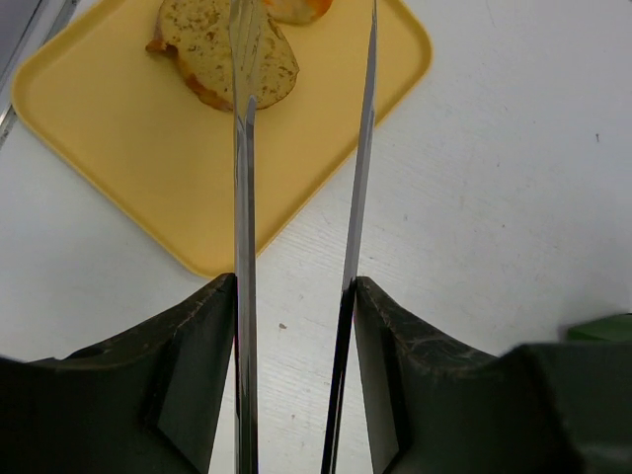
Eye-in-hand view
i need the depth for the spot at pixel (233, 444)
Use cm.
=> The spot at pixel (233, 444) sits about 32.5 cm away.
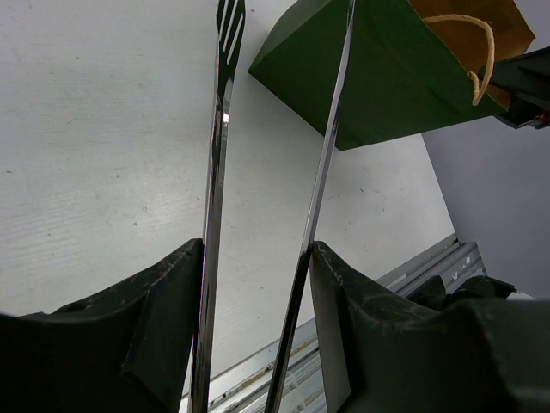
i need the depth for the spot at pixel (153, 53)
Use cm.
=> The spot at pixel (153, 53) sits about 42.1 cm away.
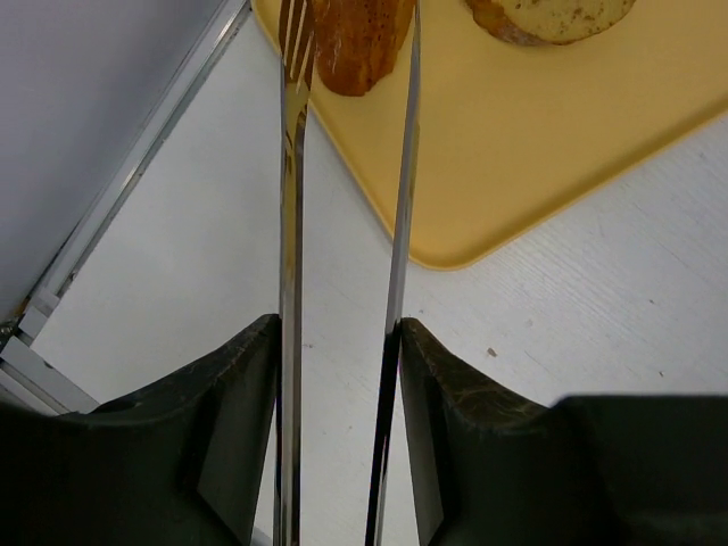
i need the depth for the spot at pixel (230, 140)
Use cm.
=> The spot at pixel (230, 140) sits about 28.6 cm away.
